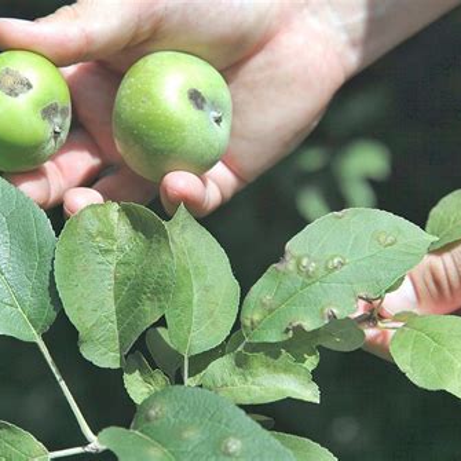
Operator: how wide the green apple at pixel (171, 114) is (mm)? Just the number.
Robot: 46
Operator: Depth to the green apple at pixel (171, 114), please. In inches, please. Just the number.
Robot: 21.2
